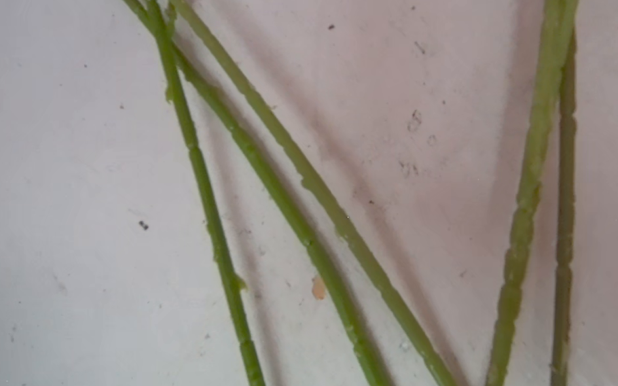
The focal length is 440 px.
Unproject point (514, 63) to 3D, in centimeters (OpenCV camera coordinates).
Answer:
(6.0, -3.6, 11.8)

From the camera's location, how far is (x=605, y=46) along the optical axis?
106 millimetres

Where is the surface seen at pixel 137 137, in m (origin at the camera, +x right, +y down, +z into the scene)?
(-0.071, -0.023, 0.204)

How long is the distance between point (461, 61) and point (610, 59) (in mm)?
41

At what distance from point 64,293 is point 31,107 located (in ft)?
0.290

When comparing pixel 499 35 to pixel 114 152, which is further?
pixel 114 152

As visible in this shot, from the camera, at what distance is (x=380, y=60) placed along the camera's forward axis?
0.142 meters

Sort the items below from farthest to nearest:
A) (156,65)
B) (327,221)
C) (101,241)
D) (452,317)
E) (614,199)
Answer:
1. (101,241)
2. (156,65)
3. (327,221)
4. (452,317)
5. (614,199)

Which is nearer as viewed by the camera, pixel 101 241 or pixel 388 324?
pixel 388 324

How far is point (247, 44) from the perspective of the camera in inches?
6.73

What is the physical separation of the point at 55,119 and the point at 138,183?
0.063 m

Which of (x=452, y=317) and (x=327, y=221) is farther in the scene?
(x=327, y=221)

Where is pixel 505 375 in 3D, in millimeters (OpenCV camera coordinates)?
(58, 50, 122)

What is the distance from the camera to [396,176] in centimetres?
14.0

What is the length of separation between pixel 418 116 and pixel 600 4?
5.8cm

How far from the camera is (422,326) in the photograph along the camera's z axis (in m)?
0.136

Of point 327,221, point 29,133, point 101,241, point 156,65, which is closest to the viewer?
point 327,221

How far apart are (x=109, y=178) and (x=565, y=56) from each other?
0.191m

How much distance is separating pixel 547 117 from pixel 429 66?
0.039 meters

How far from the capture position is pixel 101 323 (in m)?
0.218

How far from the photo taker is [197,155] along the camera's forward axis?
0.177 meters

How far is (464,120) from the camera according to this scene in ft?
0.416

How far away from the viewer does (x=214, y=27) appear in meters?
0.180
